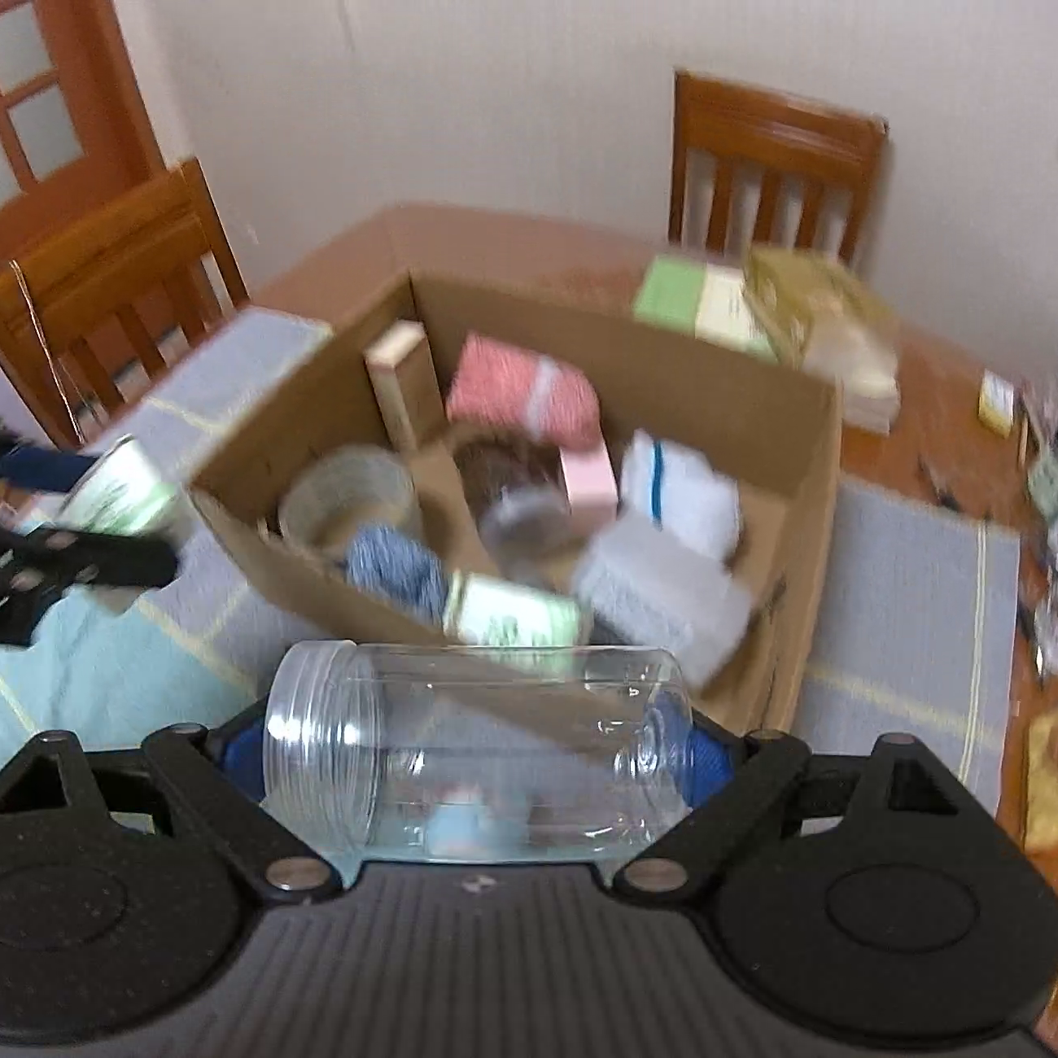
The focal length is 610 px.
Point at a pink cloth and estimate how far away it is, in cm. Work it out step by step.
Location: (501, 383)
Endpoints: (454, 375), (598, 409)
Size in the image = sqrt((598 - 454)^2 + (409 - 375)^2) = 148 px
True size: about 8.5 cm
Distance = focal length * true size / size in the image = 610 * 8.5 / 148 = 35.0 cm
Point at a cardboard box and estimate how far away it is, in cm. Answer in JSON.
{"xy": [764, 424], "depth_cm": 32.8}
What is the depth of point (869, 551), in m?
0.34
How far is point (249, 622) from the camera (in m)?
0.35
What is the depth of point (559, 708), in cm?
11.9
